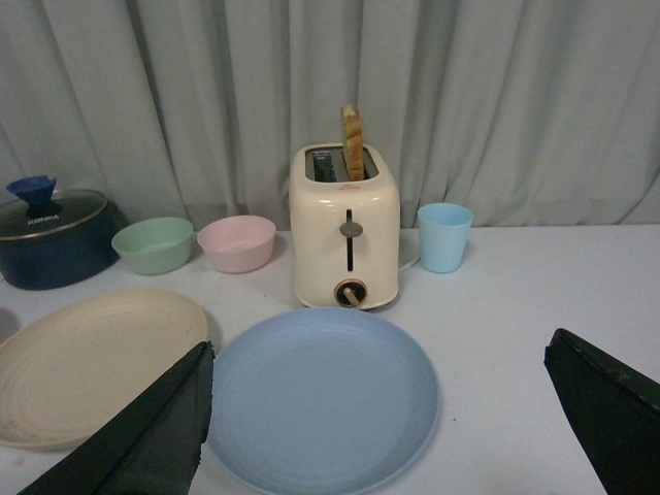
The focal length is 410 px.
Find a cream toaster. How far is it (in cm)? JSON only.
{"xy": [344, 219], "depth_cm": 45.0}
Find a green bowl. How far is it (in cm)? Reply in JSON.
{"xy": [150, 241], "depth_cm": 67.9}
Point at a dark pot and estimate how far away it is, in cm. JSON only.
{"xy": [56, 237], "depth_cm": 56.4}
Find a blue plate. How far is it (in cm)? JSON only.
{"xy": [326, 396], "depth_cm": 40.8}
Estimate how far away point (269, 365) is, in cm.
44.4
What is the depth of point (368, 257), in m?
0.476
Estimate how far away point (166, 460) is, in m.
0.079
